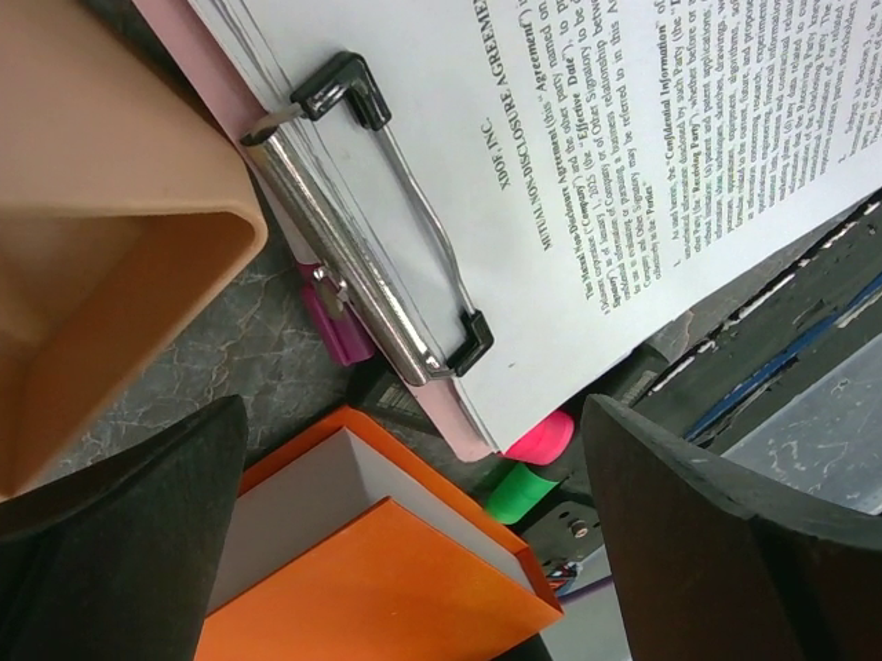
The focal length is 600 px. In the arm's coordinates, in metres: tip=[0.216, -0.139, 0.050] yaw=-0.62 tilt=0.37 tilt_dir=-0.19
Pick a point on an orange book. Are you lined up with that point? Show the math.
Orange book: at (374, 570)
Spot straight below the gripper: (390, 355)
Gap right in the image ≈ -0.014 m
Gap up in the image ≈ -0.076 m
Image right, in the arm's axes = (cos(yaw), sin(yaw)) = (cos(-0.62), sin(-0.62)) = (0.814, -0.581)
Image up, in the arm's axes = (-sin(yaw), cos(yaw)) = (0.581, 0.814)
Move = gap right × image right + gap up × image up = -0.014 × (0.814, -0.581) + (-0.076) × (0.581, 0.814) = (-0.056, -0.054) m
Goal = tip + move = (0.216, -0.139) + (-0.056, -0.054) = (0.160, -0.193) m
Distance to move = √((-0.056)² + (-0.054)²) = 0.078 m
Lined up (within 0.02 m)? 0.078 ≥ 0.02, so no
